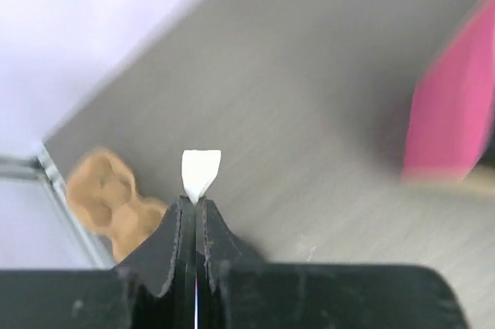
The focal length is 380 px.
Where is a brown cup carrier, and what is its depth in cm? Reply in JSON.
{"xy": [105, 201], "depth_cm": 53.8}
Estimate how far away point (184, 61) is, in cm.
54.7
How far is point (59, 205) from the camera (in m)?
0.604
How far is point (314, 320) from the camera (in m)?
0.031
